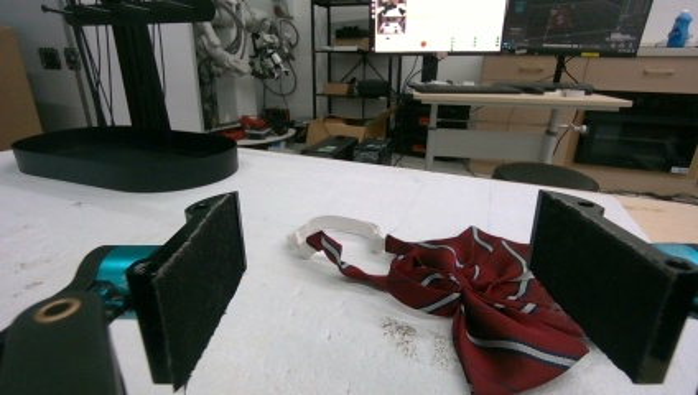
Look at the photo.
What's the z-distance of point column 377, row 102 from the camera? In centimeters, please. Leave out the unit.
331.9
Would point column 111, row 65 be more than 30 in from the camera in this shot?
Yep
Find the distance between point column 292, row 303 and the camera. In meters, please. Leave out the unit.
0.209
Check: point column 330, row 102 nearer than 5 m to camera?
Yep
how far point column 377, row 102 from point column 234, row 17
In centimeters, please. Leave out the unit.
138.7
